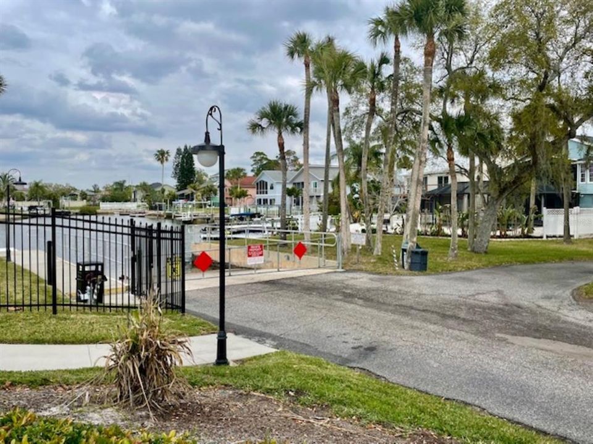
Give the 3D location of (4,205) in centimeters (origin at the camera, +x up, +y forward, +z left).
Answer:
(101, 3164, 1812)

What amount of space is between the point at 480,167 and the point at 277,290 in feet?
50.1

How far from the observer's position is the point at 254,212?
6456 centimetres

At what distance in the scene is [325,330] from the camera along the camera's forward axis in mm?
8766

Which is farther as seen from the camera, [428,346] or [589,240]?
[589,240]

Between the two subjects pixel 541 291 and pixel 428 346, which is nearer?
pixel 428 346

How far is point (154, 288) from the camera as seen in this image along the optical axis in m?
8.30

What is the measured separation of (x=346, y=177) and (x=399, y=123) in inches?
454

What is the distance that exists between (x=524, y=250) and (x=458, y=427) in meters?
20.6

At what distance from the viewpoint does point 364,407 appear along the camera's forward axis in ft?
15.6

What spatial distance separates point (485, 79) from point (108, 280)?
15.3 m

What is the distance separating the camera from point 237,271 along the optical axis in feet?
62.1

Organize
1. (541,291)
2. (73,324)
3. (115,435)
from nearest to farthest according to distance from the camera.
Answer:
(115,435) → (73,324) → (541,291)

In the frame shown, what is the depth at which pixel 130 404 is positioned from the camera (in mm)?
4207

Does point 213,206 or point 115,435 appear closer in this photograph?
point 115,435

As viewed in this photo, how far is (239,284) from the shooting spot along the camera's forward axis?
44.8 feet

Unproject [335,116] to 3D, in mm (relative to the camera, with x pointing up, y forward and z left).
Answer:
(4066, 19719, -1514)

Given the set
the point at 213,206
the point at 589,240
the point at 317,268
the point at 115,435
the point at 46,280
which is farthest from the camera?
the point at 213,206

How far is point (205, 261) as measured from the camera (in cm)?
1405

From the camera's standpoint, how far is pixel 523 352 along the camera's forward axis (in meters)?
7.62

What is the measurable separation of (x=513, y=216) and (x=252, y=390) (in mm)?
32144

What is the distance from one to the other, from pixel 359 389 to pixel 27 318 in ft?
18.9

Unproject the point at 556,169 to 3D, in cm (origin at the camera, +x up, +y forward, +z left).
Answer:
(249, 2408, -1227)
